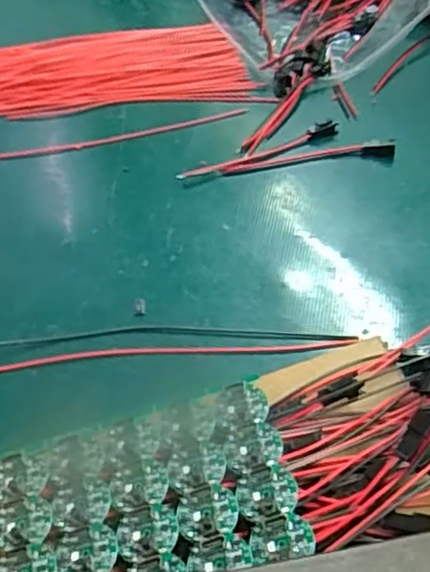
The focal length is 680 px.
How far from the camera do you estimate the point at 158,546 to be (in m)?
0.236

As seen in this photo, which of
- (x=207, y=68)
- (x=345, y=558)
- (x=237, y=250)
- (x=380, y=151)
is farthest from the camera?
(x=207, y=68)

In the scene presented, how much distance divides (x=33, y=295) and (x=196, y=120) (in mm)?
160

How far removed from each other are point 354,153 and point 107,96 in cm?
16.8

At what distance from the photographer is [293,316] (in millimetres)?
319

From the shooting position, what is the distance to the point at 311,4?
1.616 feet

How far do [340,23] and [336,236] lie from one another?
0.648ft

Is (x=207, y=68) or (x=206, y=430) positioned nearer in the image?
(x=206, y=430)

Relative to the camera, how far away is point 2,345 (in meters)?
0.315

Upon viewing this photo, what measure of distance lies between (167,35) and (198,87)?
1.95 inches

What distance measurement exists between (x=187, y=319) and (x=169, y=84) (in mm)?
194

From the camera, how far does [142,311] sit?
0.326 metres

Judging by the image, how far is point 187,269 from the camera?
0.344m

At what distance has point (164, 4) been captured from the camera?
53.4 cm

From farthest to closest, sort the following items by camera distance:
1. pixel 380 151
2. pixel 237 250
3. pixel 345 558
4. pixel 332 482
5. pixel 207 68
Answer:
pixel 207 68 > pixel 380 151 > pixel 237 250 > pixel 332 482 > pixel 345 558

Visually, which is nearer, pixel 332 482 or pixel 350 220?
pixel 332 482

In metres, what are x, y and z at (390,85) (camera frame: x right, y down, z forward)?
(0.114, -0.131, 0.439)

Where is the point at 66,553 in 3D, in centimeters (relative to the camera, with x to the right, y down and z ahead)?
(-5.2, 9.4, 24.0)

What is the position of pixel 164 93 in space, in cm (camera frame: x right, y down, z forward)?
(-3.2, -12.5, 44.5)

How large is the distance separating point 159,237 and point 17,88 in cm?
16.9

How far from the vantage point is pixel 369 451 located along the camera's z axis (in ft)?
0.822

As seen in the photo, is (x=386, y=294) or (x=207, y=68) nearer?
(x=386, y=294)

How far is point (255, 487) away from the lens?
24.2 cm
